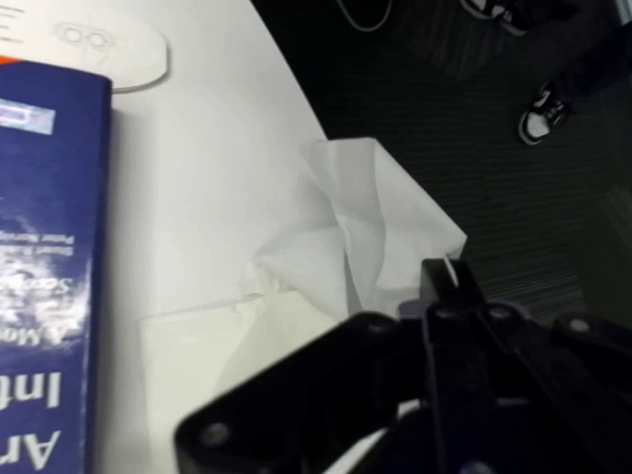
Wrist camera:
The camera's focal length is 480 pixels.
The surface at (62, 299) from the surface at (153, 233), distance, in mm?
~71 mm

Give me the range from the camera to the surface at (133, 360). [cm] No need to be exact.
I'd estimate 28 cm.

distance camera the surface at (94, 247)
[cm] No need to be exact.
24 cm from the camera.

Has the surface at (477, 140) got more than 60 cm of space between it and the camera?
yes

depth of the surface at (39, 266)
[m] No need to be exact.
I'd say 0.23 m.

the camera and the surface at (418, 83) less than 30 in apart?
no

